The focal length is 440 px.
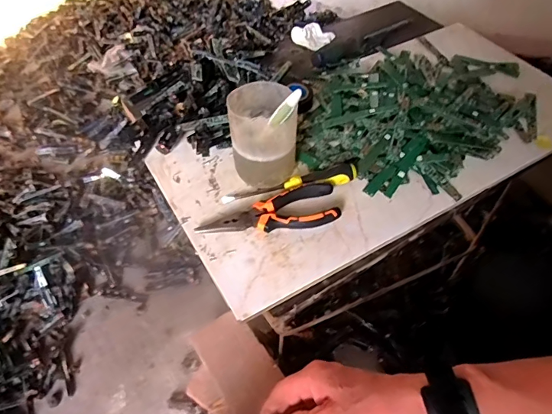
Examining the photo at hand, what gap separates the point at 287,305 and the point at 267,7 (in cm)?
119.3

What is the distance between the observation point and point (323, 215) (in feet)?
1.57

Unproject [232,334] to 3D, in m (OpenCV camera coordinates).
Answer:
(-0.077, 0.222, 0.766)

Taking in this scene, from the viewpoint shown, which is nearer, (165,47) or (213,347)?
(213,347)

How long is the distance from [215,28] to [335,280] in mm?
1132

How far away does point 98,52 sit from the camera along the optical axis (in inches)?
53.17

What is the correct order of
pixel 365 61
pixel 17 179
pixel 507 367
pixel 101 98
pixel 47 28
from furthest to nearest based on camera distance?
pixel 47 28 → pixel 101 98 → pixel 17 179 → pixel 365 61 → pixel 507 367

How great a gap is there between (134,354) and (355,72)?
65.4 centimetres

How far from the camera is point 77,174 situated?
1097 millimetres

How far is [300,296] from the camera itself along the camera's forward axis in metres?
0.45

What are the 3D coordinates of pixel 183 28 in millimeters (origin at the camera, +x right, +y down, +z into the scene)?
(-299, -580, 1426)

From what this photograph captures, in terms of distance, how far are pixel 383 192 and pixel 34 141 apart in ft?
3.27

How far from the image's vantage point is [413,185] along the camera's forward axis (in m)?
0.53

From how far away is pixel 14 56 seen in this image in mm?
1339

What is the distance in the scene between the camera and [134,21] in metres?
1.40

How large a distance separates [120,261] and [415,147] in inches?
27.21

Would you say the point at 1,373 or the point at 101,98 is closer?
the point at 1,373

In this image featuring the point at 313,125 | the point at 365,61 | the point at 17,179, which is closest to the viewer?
the point at 313,125

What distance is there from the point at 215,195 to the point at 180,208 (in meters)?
0.04

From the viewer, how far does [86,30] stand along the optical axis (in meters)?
1.40

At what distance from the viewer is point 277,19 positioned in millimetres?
1374

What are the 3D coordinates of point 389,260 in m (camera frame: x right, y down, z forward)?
(0.247, 0.117, 0.955)
